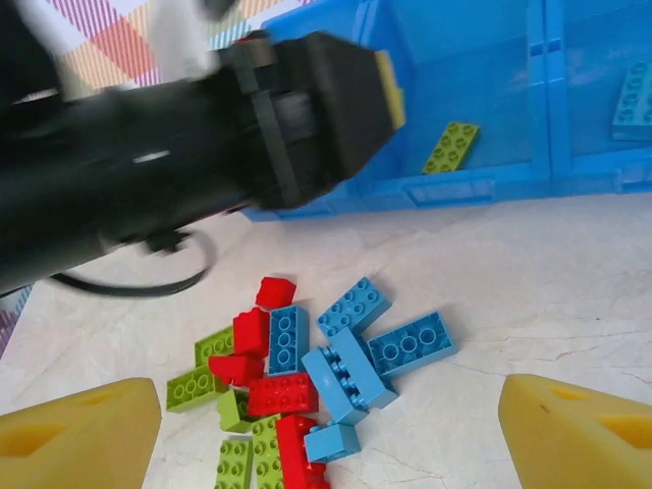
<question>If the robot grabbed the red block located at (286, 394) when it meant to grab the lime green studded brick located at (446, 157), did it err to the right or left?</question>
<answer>Left.</answer>
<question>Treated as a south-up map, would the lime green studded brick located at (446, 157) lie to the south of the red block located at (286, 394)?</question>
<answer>Yes.</answer>
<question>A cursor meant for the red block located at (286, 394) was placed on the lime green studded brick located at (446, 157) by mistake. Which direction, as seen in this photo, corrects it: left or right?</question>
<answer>Left.</answer>
